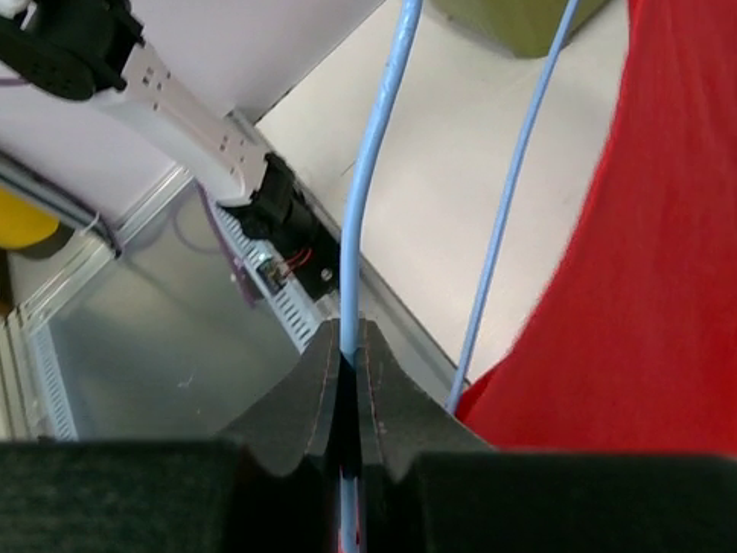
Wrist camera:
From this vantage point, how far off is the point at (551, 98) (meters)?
Its depth is about 0.692 meters.
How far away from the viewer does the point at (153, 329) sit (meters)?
It's 0.844 meters away.
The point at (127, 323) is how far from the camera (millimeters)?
The depth is 875 millimeters.
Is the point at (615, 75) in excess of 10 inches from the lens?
yes
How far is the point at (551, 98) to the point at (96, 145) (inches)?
Roughly 25.5 inches.
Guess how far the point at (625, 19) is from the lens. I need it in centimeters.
Roughly 69.0 centimeters from the viewpoint.
